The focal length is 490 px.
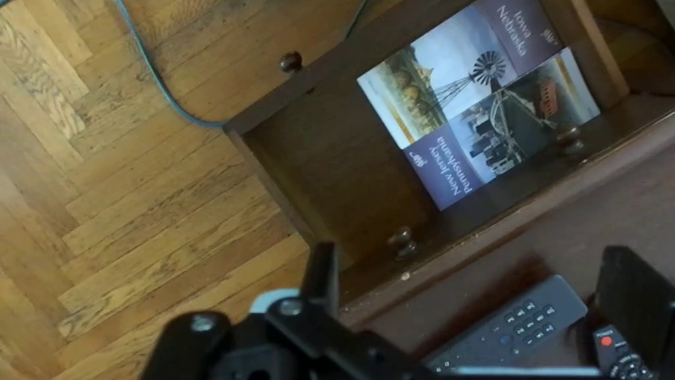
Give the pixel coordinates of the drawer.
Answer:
(331, 169)

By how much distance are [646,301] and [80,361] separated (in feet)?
4.36

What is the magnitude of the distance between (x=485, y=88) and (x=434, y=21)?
94 mm

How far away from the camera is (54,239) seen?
112.8 centimetres

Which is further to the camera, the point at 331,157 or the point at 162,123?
the point at 162,123

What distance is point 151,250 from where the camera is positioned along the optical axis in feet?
3.67

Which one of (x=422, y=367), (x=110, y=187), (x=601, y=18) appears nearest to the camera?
(x=422, y=367)

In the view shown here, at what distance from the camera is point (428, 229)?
1.682 feet

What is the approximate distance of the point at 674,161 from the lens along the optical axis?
14.47 inches

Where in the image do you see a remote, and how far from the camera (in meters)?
(513,325), 0.382 meters

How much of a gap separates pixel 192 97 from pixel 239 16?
0.19m

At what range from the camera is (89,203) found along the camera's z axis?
1102 mm

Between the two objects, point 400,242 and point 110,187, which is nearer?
point 400,242

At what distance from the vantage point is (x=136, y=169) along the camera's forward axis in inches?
42.41

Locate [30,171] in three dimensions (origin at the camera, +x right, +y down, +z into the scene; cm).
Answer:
(-65.0, -3.9, 109.3)

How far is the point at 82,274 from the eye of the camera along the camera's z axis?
1.14 meters

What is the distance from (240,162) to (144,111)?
0.717ft

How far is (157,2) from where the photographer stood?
99.2 centimetres

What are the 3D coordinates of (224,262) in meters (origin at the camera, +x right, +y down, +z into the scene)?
(-0.252, 0.165, 1.117)
